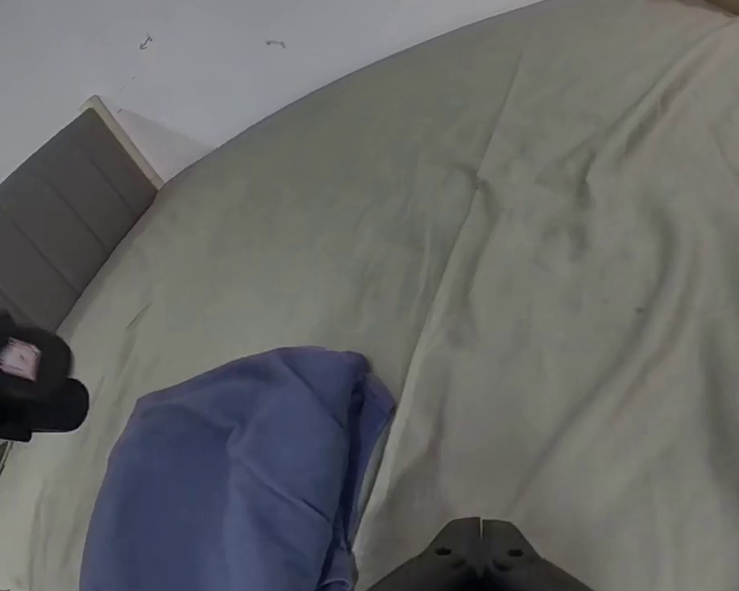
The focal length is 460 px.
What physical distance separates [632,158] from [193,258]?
0.576 meters

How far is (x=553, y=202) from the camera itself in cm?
32.4

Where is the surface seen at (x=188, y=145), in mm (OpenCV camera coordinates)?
(-575, -464, 1342)

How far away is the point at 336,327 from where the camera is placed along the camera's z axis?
0.350 meters

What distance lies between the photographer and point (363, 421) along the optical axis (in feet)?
0.855

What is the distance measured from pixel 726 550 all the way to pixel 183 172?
57.99 inches

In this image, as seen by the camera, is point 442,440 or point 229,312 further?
point 229,312

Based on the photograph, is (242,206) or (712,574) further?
(242,206)

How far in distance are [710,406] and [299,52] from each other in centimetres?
122.3

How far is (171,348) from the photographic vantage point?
487mm

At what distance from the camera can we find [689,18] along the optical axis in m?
0.494

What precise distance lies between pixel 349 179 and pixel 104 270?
79.5cm

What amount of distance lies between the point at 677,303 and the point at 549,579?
205 mm

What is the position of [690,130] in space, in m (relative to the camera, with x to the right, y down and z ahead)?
(0.261, -0.148, 0.307)

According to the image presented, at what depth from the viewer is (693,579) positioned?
122 mm

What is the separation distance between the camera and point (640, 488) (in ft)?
0.526

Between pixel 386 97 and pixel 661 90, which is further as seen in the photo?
pixel 386 97

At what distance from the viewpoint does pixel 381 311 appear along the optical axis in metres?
0.336

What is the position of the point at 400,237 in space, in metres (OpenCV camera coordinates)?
(0.025, -0.050, 0.393)

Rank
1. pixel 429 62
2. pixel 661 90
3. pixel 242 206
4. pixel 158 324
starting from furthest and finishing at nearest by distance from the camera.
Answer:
pixel 429 62 > pixel 242 206 > pixel 158 324 > pixel 661 90

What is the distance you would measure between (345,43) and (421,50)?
251 millimetres

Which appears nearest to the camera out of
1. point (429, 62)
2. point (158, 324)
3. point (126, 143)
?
point (158, 324)

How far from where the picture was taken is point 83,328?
788 mm
